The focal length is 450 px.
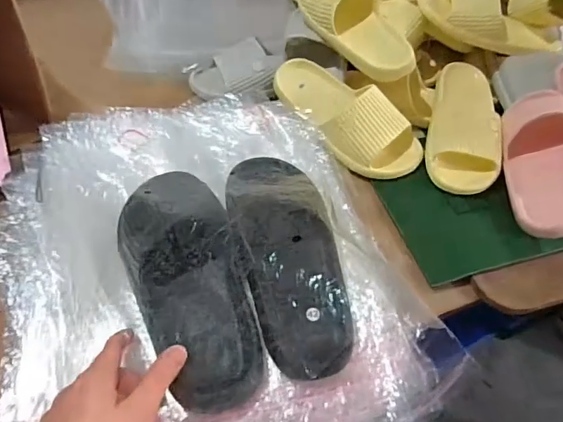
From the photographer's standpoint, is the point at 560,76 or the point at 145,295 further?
the point at 560,76

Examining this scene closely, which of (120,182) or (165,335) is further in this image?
(120,182)

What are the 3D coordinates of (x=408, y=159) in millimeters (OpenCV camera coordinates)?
(182, -75, 624)

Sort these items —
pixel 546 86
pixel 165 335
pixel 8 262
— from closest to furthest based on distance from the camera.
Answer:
pixel 165 335 < pixel 8 262 < pixel 546 86

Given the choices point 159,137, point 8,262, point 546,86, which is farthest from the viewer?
point 546,86

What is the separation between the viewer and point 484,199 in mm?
602

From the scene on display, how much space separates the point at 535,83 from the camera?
684 mm

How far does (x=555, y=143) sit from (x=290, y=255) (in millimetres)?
407

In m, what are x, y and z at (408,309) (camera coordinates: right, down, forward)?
(0.139, 0.106, 0.486)

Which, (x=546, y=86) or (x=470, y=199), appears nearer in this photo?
(x=470, y=199)

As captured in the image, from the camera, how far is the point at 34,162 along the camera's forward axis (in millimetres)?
553

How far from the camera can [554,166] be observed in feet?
1.87

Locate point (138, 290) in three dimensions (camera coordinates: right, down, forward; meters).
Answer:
(-0.137, 0.076, 0.452)

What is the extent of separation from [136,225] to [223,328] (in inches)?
5.75

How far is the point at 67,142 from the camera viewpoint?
1.891 feet

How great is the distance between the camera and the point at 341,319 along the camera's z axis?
440 millimetres

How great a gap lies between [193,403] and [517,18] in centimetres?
76.5

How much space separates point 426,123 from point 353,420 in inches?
17.58

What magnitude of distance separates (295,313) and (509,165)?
0.39 metres

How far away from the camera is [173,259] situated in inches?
16.95

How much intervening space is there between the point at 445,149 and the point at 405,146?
0.06 m

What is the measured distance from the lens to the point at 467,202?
0.60m

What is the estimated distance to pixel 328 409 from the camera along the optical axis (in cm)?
41.7
